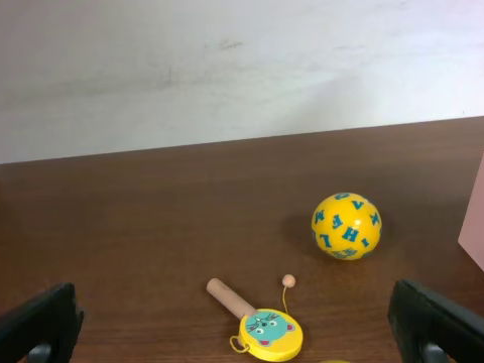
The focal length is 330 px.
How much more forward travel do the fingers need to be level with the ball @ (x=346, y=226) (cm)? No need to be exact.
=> 18
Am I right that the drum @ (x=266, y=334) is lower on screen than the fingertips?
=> yes
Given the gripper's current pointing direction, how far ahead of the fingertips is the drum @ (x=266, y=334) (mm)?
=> 103
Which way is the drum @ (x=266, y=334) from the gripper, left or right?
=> right
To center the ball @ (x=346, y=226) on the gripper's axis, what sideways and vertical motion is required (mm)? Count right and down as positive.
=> [+99, +95]
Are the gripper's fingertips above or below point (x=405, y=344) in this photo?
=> above
